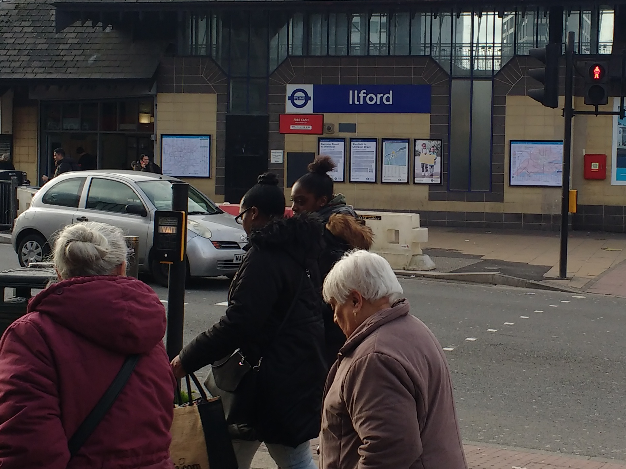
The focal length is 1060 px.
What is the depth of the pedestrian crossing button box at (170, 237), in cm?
578.5
